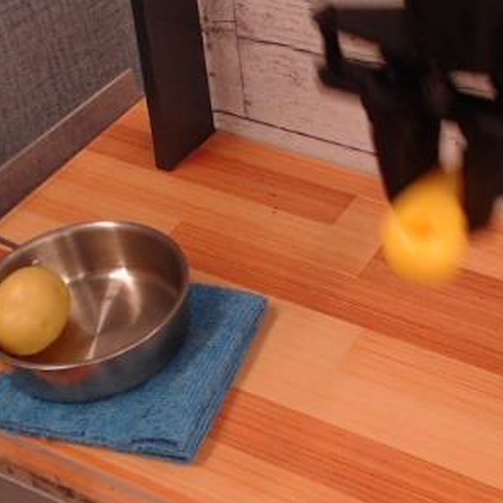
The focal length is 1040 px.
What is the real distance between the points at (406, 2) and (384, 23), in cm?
2.8
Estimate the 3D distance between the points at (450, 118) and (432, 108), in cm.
0.7
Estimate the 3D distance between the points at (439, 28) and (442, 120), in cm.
3.9
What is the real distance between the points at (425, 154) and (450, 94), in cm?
3.2
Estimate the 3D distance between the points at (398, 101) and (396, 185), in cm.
3.6
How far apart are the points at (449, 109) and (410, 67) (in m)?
0.019
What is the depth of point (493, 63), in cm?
32.6
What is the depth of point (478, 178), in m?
0.349
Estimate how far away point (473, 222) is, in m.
0.366
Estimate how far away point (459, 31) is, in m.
0.315
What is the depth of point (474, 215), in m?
0.363
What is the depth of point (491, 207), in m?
0.357
